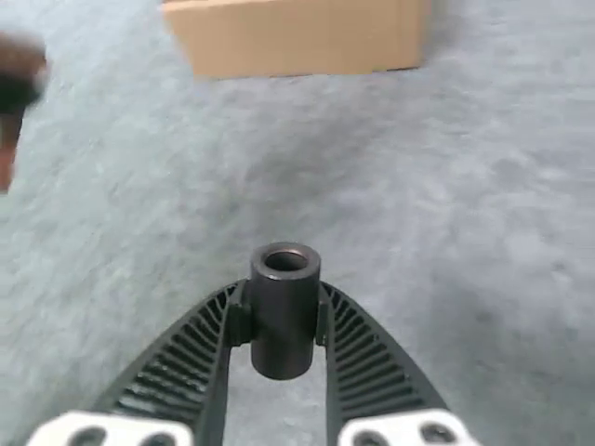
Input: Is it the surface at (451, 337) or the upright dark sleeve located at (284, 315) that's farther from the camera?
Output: The surface at (451, 337)
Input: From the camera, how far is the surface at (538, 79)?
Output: 11.2 in
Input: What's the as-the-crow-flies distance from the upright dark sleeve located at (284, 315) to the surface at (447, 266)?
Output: 5.7 in
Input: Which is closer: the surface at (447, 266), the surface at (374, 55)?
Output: The surface at (447, 266)
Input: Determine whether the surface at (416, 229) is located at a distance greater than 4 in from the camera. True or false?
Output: True
